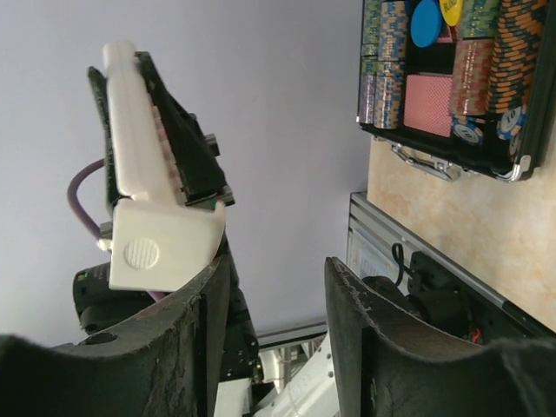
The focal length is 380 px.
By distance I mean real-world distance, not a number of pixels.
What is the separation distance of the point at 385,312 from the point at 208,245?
0.078 meters

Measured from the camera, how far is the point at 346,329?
0.329 feet

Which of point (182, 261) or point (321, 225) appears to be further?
point (321, 225)

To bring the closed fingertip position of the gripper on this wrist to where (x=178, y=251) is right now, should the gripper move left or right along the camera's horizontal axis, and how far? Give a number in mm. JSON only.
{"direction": "left", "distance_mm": 37}

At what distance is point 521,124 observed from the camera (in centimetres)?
31.4

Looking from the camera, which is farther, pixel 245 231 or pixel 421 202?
pixel 245 231

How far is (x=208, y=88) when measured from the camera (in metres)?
0.574

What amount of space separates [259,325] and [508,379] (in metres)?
0.776

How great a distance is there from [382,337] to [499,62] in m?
0.328

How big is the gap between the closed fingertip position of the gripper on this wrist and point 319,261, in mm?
620

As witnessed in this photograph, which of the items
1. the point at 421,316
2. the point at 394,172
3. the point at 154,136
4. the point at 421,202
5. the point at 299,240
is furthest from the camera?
the point at 299,240

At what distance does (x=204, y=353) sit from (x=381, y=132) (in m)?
0.463

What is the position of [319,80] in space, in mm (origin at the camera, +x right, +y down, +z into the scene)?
(68, -210, 616)

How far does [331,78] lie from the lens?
2.037ft

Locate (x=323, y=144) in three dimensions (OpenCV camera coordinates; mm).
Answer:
(81, -112, 663)

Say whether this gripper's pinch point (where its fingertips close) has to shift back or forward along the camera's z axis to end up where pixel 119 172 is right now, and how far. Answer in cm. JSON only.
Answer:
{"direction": "back", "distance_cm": 2.1}

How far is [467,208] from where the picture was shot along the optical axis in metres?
0.428

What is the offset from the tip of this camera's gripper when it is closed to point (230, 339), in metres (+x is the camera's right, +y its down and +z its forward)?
(-0.039, 0.088, 0.166)

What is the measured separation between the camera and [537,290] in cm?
35.3

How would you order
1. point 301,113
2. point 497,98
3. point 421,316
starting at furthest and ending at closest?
point 301,113
point 421,316
point 497,98

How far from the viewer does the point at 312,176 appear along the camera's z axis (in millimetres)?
680

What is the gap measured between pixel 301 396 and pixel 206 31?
0.502 meters

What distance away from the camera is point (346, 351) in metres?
0.101

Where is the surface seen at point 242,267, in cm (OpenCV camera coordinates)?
(-6.6, 11.1, 71.1)

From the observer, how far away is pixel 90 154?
56.4cm

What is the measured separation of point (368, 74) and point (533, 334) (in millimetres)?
369

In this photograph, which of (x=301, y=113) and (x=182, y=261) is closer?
(x=182, y=261)
